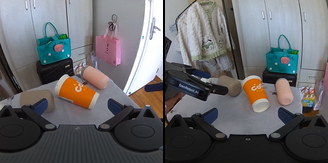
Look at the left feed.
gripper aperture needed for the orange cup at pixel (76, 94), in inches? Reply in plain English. The orange cup at pixel (76, 94) is roughly 2.8 inches across.
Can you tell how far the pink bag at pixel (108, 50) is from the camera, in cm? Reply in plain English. In this image, the depth of the pink bag at pixel (108, 50) is roughly 89.0 centimetres.
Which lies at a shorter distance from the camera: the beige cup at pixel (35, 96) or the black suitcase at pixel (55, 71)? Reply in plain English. From the camera's viewpoint, the closer of the beige cup at pixel (35, 96) and the black suitcase at pixel (55, 71) is the beige cup.
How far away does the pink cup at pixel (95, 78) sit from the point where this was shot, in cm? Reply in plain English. The estimated depth of the pink cup at pixel (95, 78) from the camera is 35.8 centimetres.
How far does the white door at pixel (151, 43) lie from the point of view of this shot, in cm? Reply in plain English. The white door at pixel (151, 43) appears at a camera distance of 65.5 centimetres.
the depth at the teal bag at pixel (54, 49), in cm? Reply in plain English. From the viewpoint of this photo, the teal bag at pixel (54, 49) is 74.7 centimetres away.
